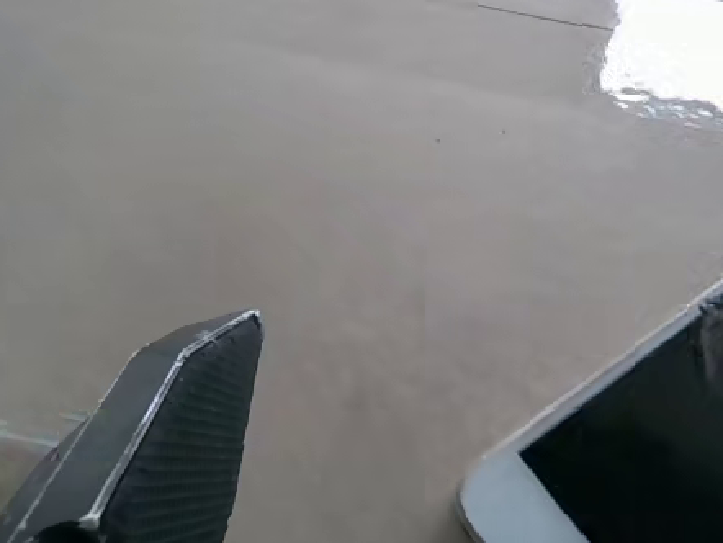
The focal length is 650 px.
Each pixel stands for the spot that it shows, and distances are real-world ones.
Straight-line distance, pixel [574, 498] to pixel [556, 252]: 63 mm.
Measured point to point, pixel [460, 406] and pixel [321, 231] are 59 mm apart.
Pixel [179, 394] sits 73 mm from the camera.
Between pixel [460, 406] and pixel [321, 231], the one lying at greater depth is pixel [321, 231].
The distance from the camera to pixel [574, 498] is 117 mm.
The depth of pixel [556, 252] is 158 mm.
